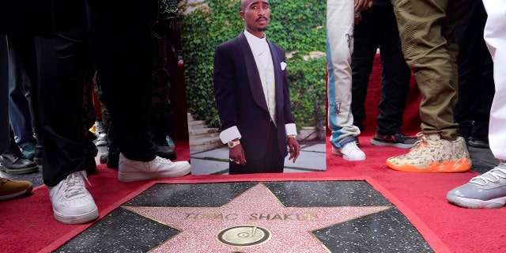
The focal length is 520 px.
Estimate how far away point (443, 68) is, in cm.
199.5
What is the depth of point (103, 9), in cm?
187.1
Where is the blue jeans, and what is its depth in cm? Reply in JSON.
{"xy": [20, 101], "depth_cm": 257.6}
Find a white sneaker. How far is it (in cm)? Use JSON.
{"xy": [150, 169], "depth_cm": 205.5}
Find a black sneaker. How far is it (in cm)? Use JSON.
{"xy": [394, 141], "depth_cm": 270.8}
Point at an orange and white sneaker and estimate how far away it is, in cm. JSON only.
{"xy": [433, 156], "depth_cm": 202.6}
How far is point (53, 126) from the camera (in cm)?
163.1
